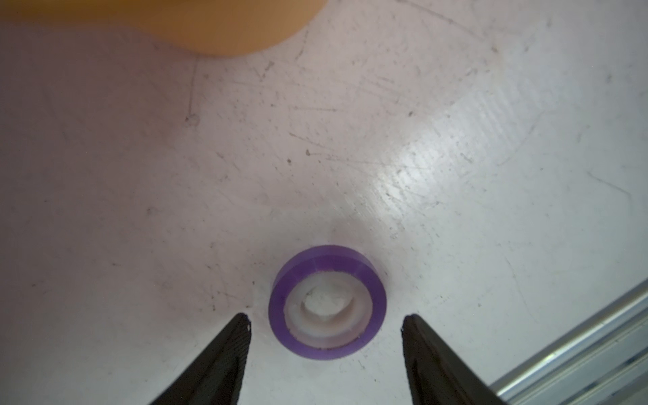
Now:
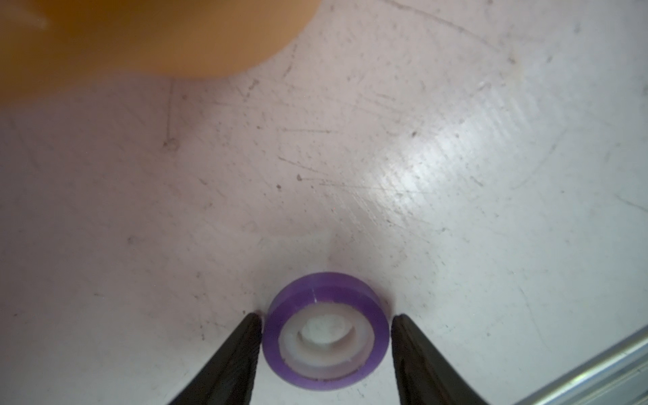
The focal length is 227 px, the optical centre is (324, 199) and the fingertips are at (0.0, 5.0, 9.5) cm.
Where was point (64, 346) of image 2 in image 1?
[80, 317]
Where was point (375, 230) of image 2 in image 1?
[376, 203]
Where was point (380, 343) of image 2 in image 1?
[378, 311]
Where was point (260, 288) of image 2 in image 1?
[269, 258]
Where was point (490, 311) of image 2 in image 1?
[480, 282]
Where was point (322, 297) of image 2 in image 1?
[324, 267]
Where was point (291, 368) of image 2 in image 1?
[296, 337]
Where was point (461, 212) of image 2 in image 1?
[452, 186]
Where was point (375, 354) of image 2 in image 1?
[373, 321]
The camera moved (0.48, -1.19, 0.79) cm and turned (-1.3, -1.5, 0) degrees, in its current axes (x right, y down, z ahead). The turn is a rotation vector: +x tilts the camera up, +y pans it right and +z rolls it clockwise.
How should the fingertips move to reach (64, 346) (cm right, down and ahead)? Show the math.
Same point in image 1: (80, 317)
Lens distortion: small
Without the rotation = (80, 317) rotated by (1.3, 1.5, 0) degrees = (95, 307)
Shift in y = 307 - 346 = -39 px
Pixels from centre = 307 - 199 = 108 px
Depth = (focal length × move down - pixels from centre × move ahead) / shift = (227 × (-1.19) - 108 × 0.79) / (-39) = (-270.13 - 85.32) / (-39) = -355.45 / (-39) = 9.1 cm
Right of the camera ≈ -10.4 cm
Down from the camera ≈ 5.5 cm
From the fingertips = (right, down, depth) - fingertips = (-10.4, 5.5, 9.1) - (0.0, 5.0, 9.5) = (-10.4, 0.5, -0.4) cm
Would the fingertips close on that exact spot? no
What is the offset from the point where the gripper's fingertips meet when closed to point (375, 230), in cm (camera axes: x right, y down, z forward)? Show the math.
Same point in image 1: (376, 203)
Lens distortion: small
Without the rotation = (376, 203) rotated by (1.3, 1.5, 0) degrees = (382, 198)
Shift in y = 198 - 230 = -32 px
Pixels from centre = 198 - 199 = -1 px
Depth = (focal length × move down - pixels from centre × move ahead) / shift = (227 × (-1.19) - (-1) × 0.79) / (-32) = (-270.13 - (-0.79)) / (-32) = -269.34 / (-32) = 8.4 cm
Right of the camera = (x - centre x) × depth / focal length = (375 - 324) × 8.4 / 227 = 1.9 cm
Down from the camera = (y - centre y) × depth / focal length = (230 - 199) × 8.4 / 227 = 1.1 cm
From the fingertips = (right, down, depth) - fingertips = (1.9, 1.1, 8.4) - (0.0, 5.0, 9.5) = (1.9, -3.9, -1.1) cm
Would the fingertips close on that exact spot? no
